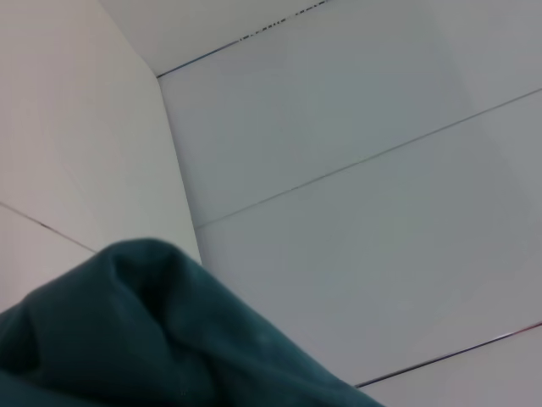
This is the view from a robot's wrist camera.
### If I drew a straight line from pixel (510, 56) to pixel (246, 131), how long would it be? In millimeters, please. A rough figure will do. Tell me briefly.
533 mm or so.

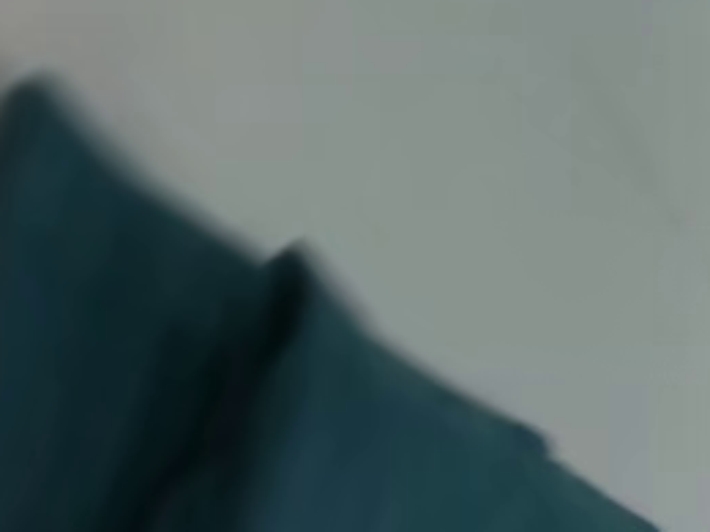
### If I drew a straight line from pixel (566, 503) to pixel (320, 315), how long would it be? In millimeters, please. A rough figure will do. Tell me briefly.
108 mm or so.

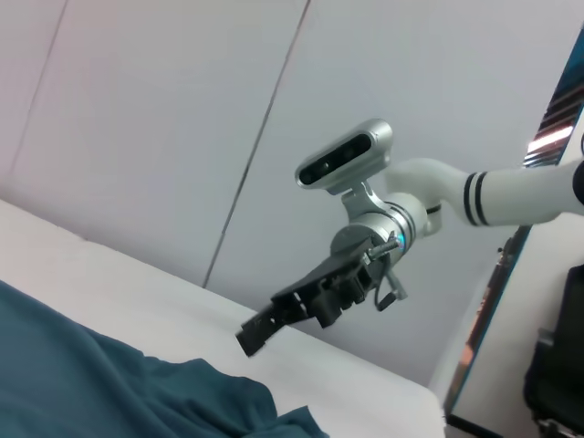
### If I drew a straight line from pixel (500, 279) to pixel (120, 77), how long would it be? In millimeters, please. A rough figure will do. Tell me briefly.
2294 mm or so.

